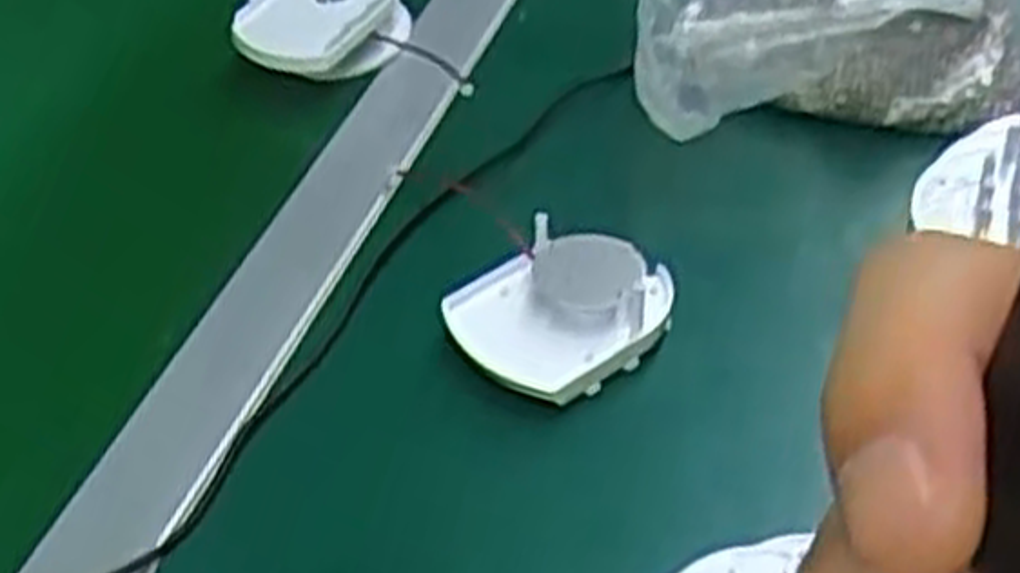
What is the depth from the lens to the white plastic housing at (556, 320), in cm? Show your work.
Opposite edges: (487, 375), (632, 242)
Actual size parallel to the image plane ≈ 6.8 cm
Apparent size = √((632 - 487)² + (375 - 242)²) = 197 px
Focal length ≈ 1450 px
Depth = focal length · actual size / apparent size = 1450 · 6.8 / 197 = 50.1 cm
